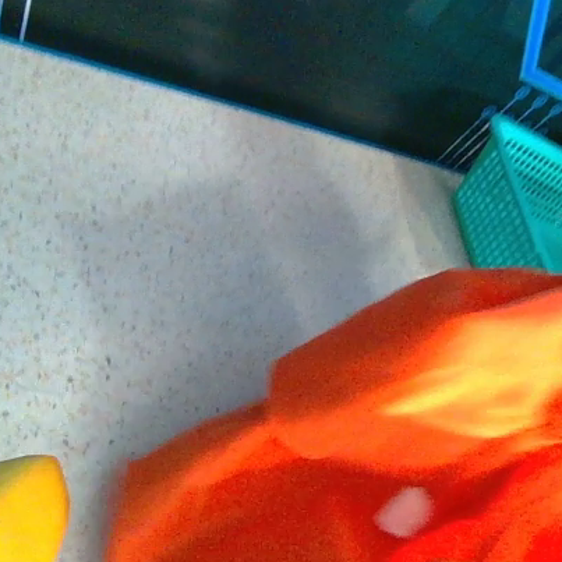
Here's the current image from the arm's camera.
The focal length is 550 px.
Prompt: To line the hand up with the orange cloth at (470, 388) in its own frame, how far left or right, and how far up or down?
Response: It's 66 mm to the right and 71 mm down.

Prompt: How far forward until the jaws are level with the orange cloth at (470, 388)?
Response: Estimated 122 mm.

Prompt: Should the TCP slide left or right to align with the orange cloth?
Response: Easy: right.

